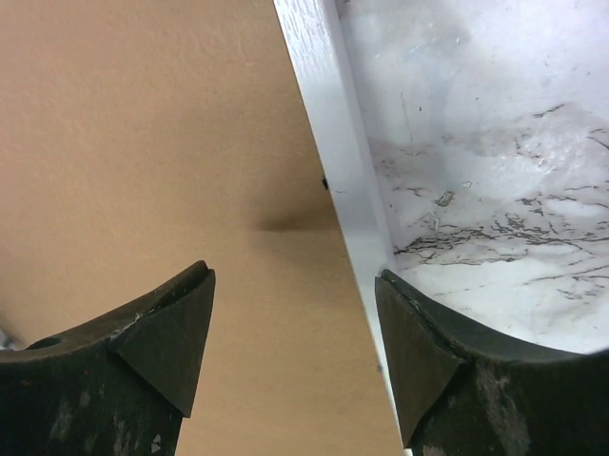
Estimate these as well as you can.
* **nearer to lens (the surface at (512, 160) / the surface at (70, 104)):** The surface at (512, 160)
* **the surface at (206, 142) z distance from camera:** 0.162 m
* **camera depth of the surface at (392, 404):** 0.216 m
* **est. distance the surface at (525, 235) to the surface at (512, 160):** 0.032 m
* **the surface at (325, 140) depth from viewpoint:** 0.139 m
* **estimated depth of the surface at (494, 435):** 0.064 m
* **line length the surface at (70, 104) to the surface at (325, 140):** 0.126 m
